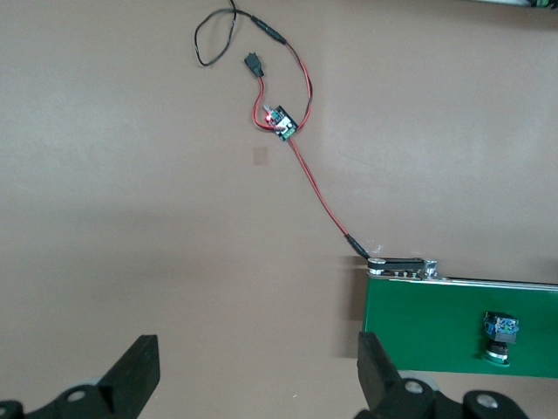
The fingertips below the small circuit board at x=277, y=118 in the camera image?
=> yes
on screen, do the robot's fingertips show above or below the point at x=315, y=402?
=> above
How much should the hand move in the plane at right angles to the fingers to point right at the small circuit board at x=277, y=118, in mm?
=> 3 to the right; 182 up
